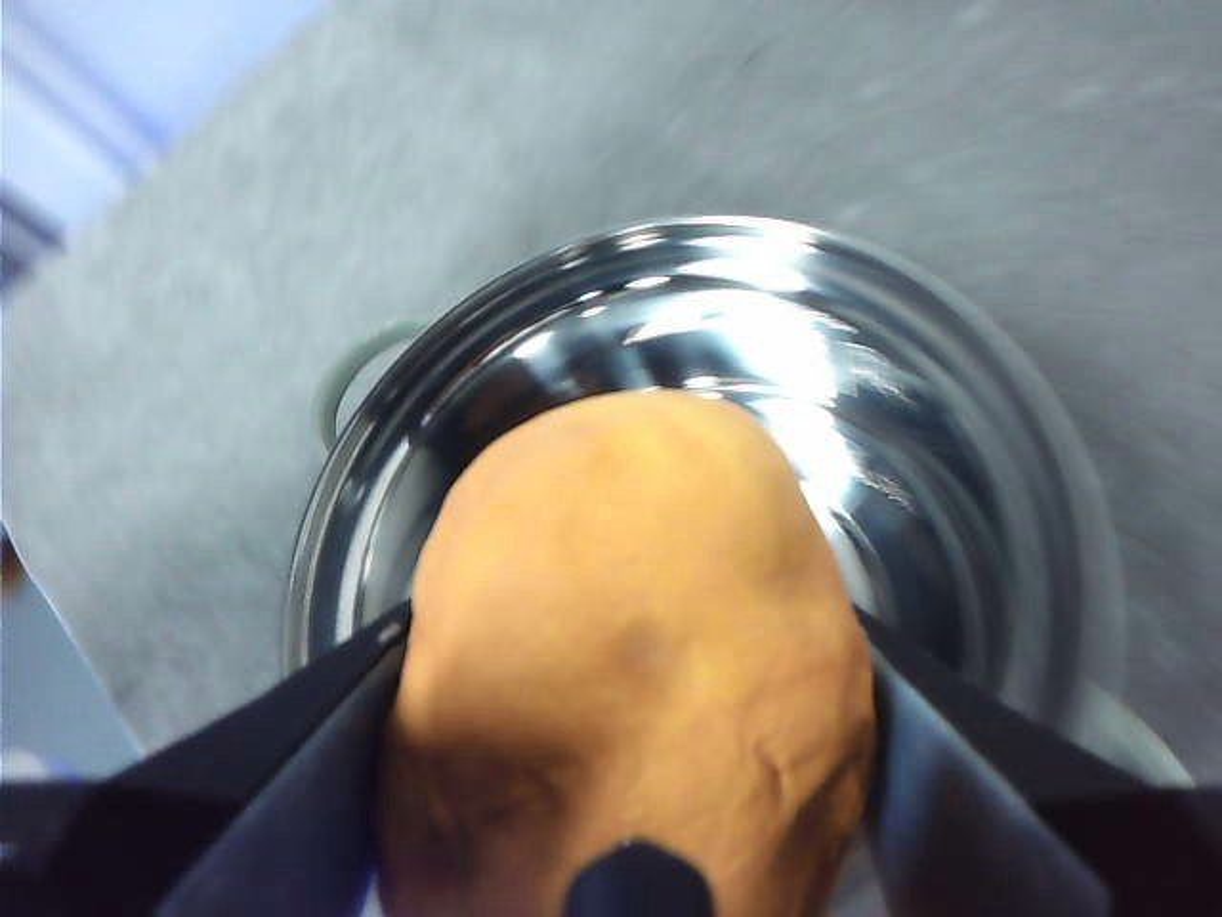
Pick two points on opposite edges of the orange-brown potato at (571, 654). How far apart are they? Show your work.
True size ≈ 5.5 cm
Edge pixels: (409, 654), (867, 654)
Size in pixels = 867 - 409 = 458 px
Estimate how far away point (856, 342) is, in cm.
27.9
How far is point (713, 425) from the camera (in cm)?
10.5
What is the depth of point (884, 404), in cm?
28.5
